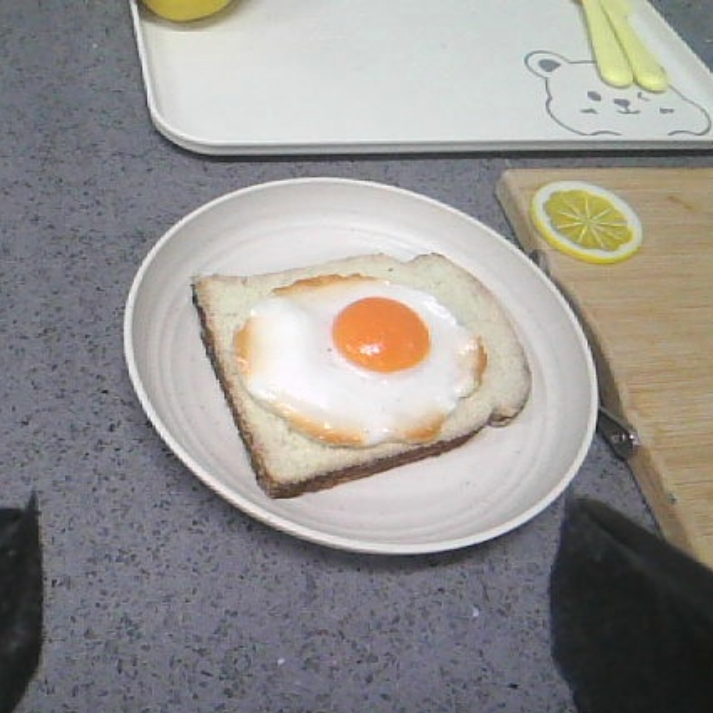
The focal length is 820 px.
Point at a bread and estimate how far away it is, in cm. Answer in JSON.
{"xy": [295, 464], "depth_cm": 30.8}
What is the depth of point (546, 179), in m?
0.447
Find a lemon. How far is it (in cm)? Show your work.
Pixel: (581, 218)
Opposite edges: (531, 203), (642, 240)
Span in pixels = √((642 - 531)² + (240 - 203)²) = 117 px
Physical span ≈ 6.0 cm
Distance = focal length · physical span / span in pixels = 820 · 6.0 / 117 = 42.1 cm
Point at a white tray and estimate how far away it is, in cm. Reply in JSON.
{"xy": [271, 76], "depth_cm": 49.4}
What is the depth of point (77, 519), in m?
0.299
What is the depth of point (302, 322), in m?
0.340
